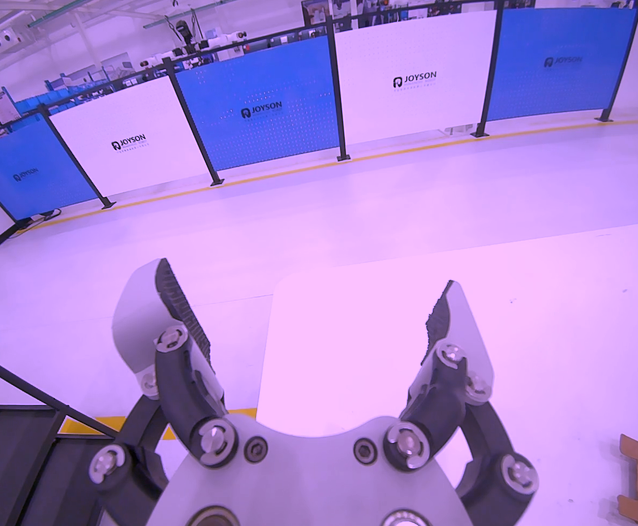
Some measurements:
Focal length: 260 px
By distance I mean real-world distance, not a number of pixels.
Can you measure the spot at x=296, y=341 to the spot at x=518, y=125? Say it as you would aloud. twelve feet
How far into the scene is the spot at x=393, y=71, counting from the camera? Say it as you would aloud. eight feet
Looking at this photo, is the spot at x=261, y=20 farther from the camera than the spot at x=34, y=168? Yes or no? yes
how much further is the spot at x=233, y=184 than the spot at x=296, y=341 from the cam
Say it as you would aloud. eight feet
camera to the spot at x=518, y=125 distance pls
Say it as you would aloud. nine feet
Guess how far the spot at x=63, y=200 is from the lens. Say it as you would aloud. nine feet
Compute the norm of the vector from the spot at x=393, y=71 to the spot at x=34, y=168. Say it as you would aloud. thirteen feet
